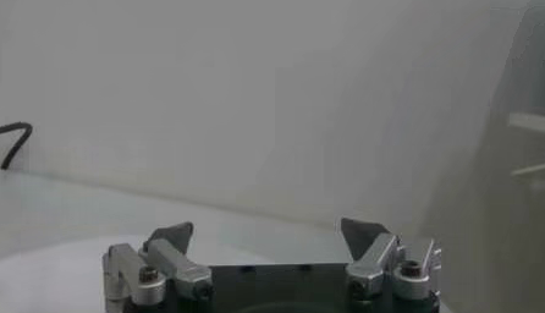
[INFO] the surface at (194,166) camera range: 21.2 inches.
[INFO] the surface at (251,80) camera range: 20.7 inches.
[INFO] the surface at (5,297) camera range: 10.0 inches.
